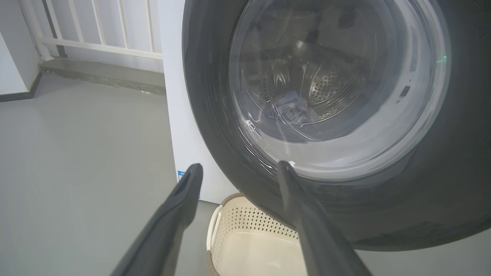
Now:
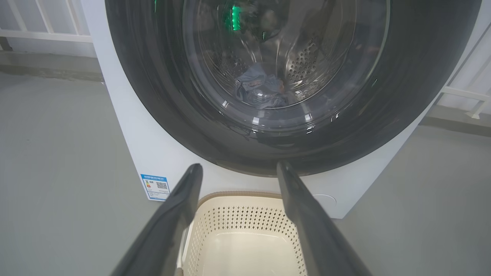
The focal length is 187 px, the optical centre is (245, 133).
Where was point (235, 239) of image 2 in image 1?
[252, 239]
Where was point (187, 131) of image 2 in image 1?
[225, 136]
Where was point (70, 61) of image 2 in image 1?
[116, 70]
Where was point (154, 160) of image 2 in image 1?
[191, 159]
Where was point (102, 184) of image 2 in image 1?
[139, 178]
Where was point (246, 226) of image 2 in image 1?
[264, 228]
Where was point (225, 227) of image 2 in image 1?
[245, 227]
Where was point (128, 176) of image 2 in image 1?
[161, 174]
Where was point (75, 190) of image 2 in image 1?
[116, 181]
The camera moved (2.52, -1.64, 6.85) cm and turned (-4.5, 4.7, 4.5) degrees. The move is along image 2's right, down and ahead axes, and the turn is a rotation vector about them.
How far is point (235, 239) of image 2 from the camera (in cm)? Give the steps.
Match in image 1: (252, 239)
Lens distortion: small
With the camera's turn undone = (252, 239) rotated by (4.5, -4.7, -4.5) degrees = (244, 220)
Shift in y = 220 - 239 = -19 px
Pixels from centre = 220 - 133 = 87 px
Depth = (focal length * move down - pixels from centre * move ahead) / shift = (187 * (-1.64) - 87 * 6.85) / (-19) = (-306.68 - 595.95) / (-19) = -902.63 / (-19) = 47.5 cm
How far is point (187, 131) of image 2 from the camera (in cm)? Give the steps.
Match in image 1: (225, 136)
Lens distortion: small
With the camera's turn undone = (225, 136) rotated by (4.5, -4.7, -4.5) degrees = (209, 123)
Shift in x = 209 - 187 = 22 px
Pixels from centre = 209 - 245 = -36 px
Depth = (focal length * move right - pixels from centre * move ahead) / shift = (187 * 2.52 - (-36) * 6.85) / 22 = (471.24 - (-246.6)) / 22 = 717.84 / 22 = 32.6 cm
